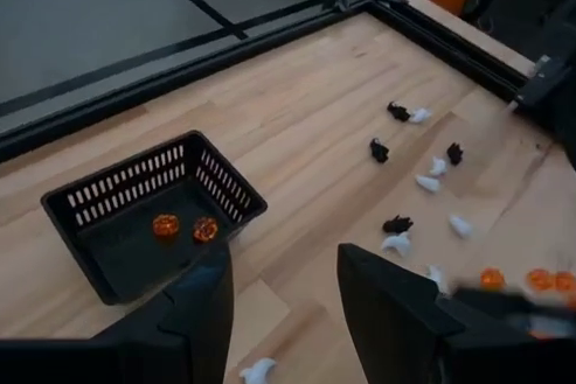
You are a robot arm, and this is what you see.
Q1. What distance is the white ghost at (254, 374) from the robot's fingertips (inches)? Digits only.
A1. 8.8

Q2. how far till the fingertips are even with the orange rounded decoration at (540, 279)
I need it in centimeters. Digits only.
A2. 26.3

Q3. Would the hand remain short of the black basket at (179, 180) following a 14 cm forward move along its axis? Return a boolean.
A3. True

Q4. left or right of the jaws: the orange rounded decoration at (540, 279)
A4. right

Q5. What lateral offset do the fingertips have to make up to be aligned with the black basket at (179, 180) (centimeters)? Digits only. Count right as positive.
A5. -9.4

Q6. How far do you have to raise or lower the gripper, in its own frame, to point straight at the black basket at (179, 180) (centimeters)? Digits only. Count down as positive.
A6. 6.3

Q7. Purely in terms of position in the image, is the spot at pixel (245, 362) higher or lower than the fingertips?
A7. Lower

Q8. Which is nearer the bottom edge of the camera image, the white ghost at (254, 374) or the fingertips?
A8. The white ghost at (254, 374)

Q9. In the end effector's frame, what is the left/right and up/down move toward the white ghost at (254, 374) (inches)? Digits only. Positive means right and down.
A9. (-0.6, 7.0)

